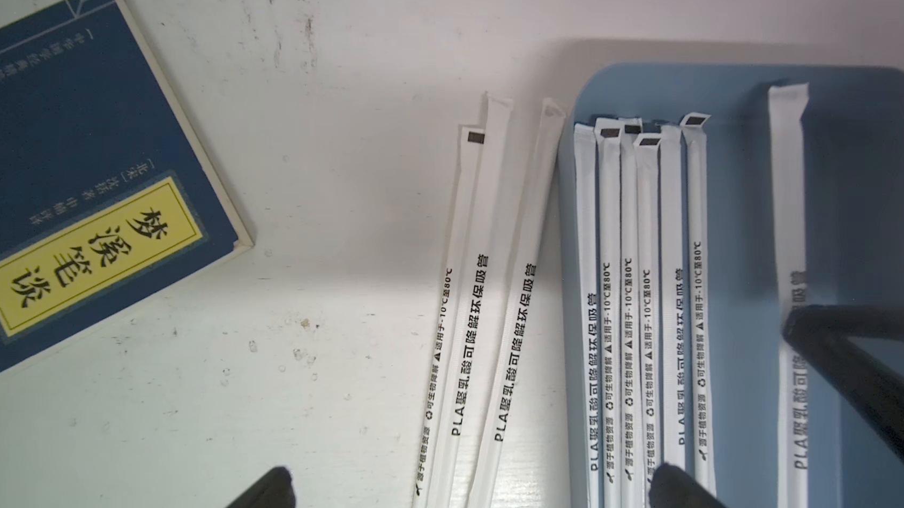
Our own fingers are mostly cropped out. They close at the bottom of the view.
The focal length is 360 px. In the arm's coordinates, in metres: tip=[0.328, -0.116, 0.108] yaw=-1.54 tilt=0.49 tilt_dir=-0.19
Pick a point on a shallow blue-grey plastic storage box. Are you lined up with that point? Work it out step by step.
Shallow blue-grey plastic storage box: at (868, 121)
Going straight down, the gripper lands at: (460, 384)
Error right in the picture ~ 0.216 m
Error up in the picture ~ 0.131 m
Picture right, in the arm's axes = (cos(yaw), sin(yaw)) = (cos(-1.54), sin(-1.54)) = (0.031, -1.000)
Picture up, in the arm's axes = (-sin(yaw), cos(yaw)) = (1.000, 0.031)
Move = error right * picture right + error up * picture up = 0.216 * (0.031, -1.000) + 0.131 * (1.000, 0.031) = (0.138, -0.212) m
Goal = tip + move = (0.328, -0.116) + (0.138, -0.212) = (0.466, -0.328) m
Distance to move = sqrt(0.138**2 + (-0.212)**2) = 0.253 m
Lined up (within 0.02 m)? 0.253 >= 0.02, so no
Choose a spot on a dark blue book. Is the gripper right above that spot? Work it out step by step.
Dark blue book: at (103, 211)
Going straight down, the gripper lands at: (460, 384)
Error right in the picture ~ -0.165 m
Error up in the picture ~ 0.082 m
Picture right, in the arm's axes = (cos(yaw), sin(yaw)) = (cos(-1.54), sin(-1.54)) = (0.031, -1.000)
Picture up, in the arm's axes = (-sin(yaw), cos(yaw)) = (1.000, 0.031)
Move = error right * picture right + error up * picture up = -0.165 * (0.031, -1.000) + 0.082 * (1.000, 0.031) = (0.077, 0.168) m
Goal = tip + move = (0.328, -0.116) + (0.077, 0.168) = (0.405, 0.052) m
Distance to move = sqrt(0.077**2 + 0.168**2) = 0.185 m
Lined up (within 0.02 m)? 0.185 >= 0.02, so no
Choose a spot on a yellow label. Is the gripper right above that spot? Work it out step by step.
Yellow label: at (146, 226)
Going straight down, the gripper lands at: (460, 384)
Error right in the picture ~ -0.147 m
Error up in the picture ~ 0.076 m
Picture right, in the arm's axes = (cos(yaw), sin(yaw)) = (cos(-1.54), sin(-1.54)) = (0.031, -1.000)
Picture up, in the arm's axes = (-sin(yaw), cos(yaw)) = (1.000, 0.031)
Move = error right * picture right + error up * picture up = -0.147 * (0.031, -1.000) + 0.076 * (1.000, 0.031) = (0.071, 0.149) m
Goal = tip + move = (0.328, -0.116) + (0.071, 0.149) = (0.399, 0.033) m
Distance to move = sqrt(0.071**2 + 0.149**2) = 0.165 m
Lined up (within 0.02 m)? 0.165 >= 0.02, so no
